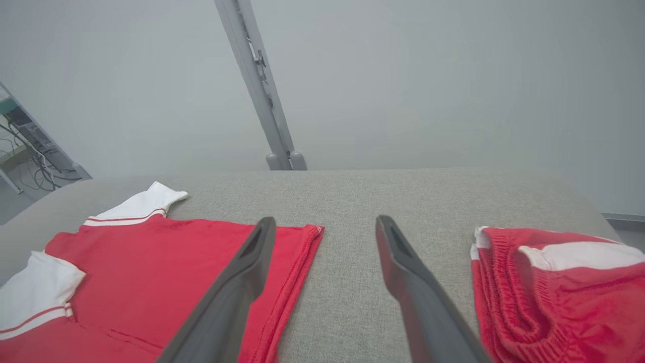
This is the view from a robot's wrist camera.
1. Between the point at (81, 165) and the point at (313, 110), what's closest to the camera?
the point at (313, 110)
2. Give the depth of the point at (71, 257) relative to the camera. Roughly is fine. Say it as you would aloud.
thirty-three centimetres
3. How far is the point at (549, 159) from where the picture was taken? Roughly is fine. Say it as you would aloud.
fifty-three centimetres
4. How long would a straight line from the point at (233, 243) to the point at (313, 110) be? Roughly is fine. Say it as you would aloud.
forty-one centimetres
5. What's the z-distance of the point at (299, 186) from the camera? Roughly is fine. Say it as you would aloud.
thirty-eight centimetres
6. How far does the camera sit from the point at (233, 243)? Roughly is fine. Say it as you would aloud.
thirty centimetres
